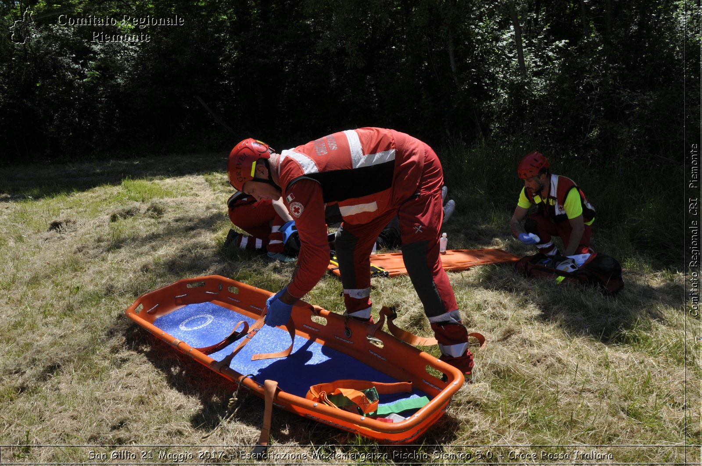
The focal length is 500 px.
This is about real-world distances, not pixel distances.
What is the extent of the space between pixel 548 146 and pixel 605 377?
18.4 feet

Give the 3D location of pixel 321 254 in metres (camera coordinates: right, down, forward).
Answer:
(-0.16, 0.12, 2.69)

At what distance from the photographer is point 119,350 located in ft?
12.8

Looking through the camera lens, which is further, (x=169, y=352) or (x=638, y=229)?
(x=638, y=229)

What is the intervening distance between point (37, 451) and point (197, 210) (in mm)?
5184

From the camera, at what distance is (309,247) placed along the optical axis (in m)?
2.71

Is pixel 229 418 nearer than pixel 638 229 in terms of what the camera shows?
Yes

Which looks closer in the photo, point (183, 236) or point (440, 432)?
point (440, 432)

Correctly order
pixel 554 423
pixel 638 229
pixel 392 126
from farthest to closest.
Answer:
pixel 392 126 → pixel 638 229 → pixel 554 423

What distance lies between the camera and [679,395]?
9.90 ft

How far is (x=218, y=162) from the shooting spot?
1277 centimetres

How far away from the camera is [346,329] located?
3.59 m

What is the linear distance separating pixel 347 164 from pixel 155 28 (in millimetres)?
14921

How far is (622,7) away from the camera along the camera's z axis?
7.77m

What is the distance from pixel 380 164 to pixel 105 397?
7.83 feet

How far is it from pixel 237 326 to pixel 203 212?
14.3 feet

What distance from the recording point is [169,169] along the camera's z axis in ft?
38.7

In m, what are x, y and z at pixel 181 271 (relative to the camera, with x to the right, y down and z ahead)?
(-1.87, 0.42, 5.48)

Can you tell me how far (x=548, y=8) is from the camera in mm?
10516

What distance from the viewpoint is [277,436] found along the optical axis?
114 inches

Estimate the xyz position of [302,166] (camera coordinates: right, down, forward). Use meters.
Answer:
(-0.27, -0.37, 2.73)

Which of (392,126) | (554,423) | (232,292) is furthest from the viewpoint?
(392,126)

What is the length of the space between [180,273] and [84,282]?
935 millimetres
